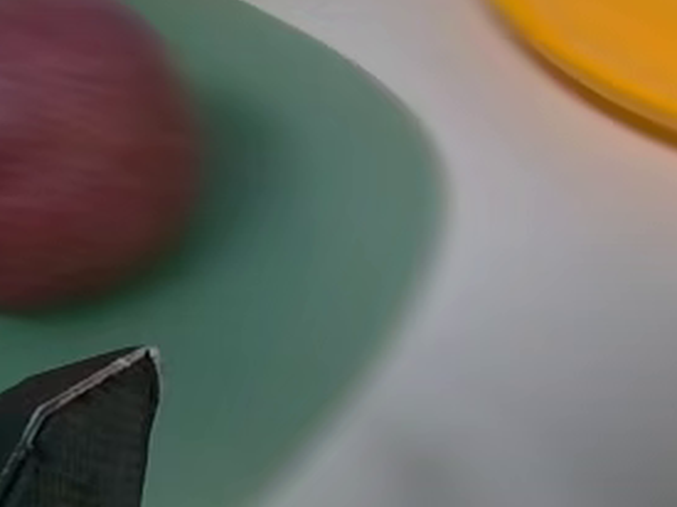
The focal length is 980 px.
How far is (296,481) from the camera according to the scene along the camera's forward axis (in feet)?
0.57

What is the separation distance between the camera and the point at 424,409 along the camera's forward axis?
0.18 metres

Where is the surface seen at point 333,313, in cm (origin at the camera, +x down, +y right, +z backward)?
(1.2, -0.1, -19.8)

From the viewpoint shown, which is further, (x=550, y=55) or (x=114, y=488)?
(x=550, y=55)

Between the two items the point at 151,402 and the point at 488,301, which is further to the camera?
the point at 488,301

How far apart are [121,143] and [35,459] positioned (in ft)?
0.34

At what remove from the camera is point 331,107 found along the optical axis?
24.2cm

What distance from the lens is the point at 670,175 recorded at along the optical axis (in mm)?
221

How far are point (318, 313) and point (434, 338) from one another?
0.02m

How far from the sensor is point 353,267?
206 mm

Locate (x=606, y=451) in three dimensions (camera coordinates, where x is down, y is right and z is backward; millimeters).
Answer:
(36, 49, -173)

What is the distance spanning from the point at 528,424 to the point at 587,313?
3.0cm

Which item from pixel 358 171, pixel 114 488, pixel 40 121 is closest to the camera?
pixel 114 488

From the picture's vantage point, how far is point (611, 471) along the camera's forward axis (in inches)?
6.67

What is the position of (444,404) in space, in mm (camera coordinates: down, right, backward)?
(29, 20, -183)

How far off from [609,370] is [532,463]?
0.03 meters

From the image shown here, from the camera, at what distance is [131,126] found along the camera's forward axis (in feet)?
0.56

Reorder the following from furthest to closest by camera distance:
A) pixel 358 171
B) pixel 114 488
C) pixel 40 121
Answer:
pixel 358 171, pixel 40 121, pixel 114 488

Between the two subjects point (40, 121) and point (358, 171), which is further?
point (358, 171)

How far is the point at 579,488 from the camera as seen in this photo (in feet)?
0.55

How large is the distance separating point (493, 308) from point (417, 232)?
1.01 inches

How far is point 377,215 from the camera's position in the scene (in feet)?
0.71
